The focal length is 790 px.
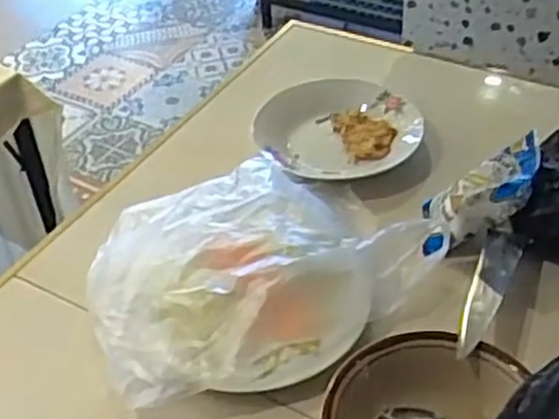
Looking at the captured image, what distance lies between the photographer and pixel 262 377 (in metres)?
0.70

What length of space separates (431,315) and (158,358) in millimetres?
267

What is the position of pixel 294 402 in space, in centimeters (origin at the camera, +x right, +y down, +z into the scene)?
(1.3, 17.1, 70.5)

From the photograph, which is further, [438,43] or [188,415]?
[438,43]

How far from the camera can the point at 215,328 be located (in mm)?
713

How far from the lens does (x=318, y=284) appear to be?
727mm

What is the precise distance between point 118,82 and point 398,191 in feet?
6.95

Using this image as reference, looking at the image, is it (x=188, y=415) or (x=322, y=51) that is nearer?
(x=188, y=415)

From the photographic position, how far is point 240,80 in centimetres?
110.4

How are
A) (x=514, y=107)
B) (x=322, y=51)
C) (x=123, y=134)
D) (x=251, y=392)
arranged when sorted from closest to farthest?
(x=251, y=392)
(x=514, y=107)
(x=322, y=51)
(x=123, y=134)

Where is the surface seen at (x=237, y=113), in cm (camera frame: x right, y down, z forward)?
(-5.8, -13.1, 108.6)

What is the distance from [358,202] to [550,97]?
333mm

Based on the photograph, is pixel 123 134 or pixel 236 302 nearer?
pixel 236 302

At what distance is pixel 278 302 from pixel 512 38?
1.48 meters

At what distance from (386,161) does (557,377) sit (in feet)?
1.88

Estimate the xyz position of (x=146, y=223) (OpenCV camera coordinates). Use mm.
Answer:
(-139, 14, 828)

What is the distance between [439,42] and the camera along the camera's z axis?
2091 millimetres

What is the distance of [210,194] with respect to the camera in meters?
0.82

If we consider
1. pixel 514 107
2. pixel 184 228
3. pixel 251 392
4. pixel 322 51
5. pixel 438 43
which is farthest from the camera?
pixel 438 43

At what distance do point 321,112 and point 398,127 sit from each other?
0.334 ft

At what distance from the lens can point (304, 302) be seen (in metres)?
0.72

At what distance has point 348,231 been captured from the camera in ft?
2.67

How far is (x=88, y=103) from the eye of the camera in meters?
2.73
